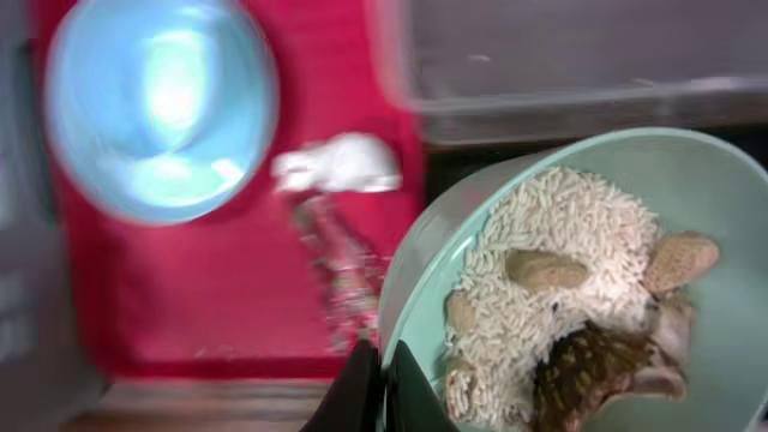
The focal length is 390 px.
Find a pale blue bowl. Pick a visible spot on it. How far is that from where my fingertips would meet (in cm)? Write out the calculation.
Where the fingertips would meet: pixel (379, 357), depth ≈ 9.5 cm
Pale blue bowl: pixel (161, 84), depth ≈ 30.8 cm
Ahead = object depth - fingertip depth = 30.8 - 9.5 = 21.3 cm
Right of the fingertips ≈ -17.5 cm
Down from the fingertips ≈ -13.9 cm
Distance = √(ahead² + right² + down²) = √(21.3² + (-17.5)² + (-13.9)²) = 30.9 cm
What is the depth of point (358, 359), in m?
0.079
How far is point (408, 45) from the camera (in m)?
0.289
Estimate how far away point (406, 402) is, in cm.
6.3
